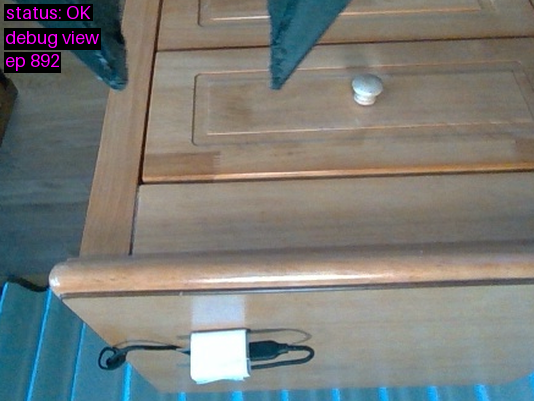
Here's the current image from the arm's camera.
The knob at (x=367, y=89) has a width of 2.4 centimeters.
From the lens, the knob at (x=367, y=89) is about 39.1 centimeters away.
